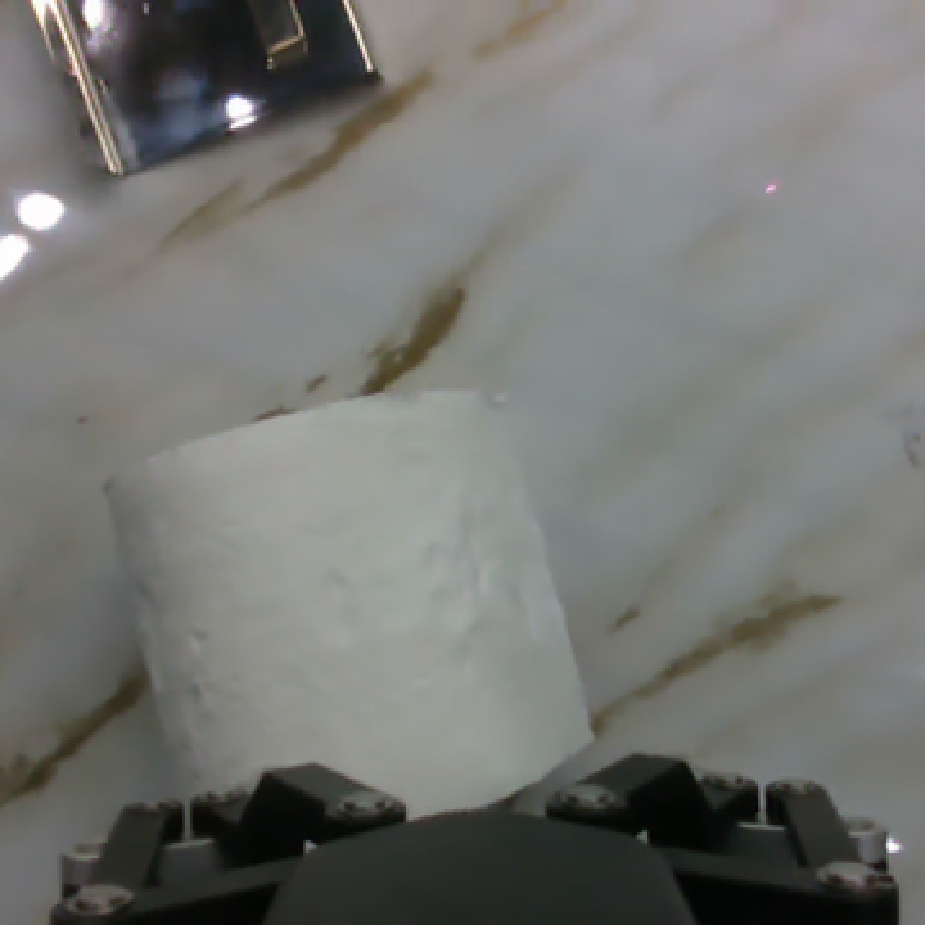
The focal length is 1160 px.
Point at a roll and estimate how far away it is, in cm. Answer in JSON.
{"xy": [330, 543], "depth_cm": 28.2}
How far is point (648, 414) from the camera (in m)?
0.38
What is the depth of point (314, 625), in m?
0.28
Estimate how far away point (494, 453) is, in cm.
32.3
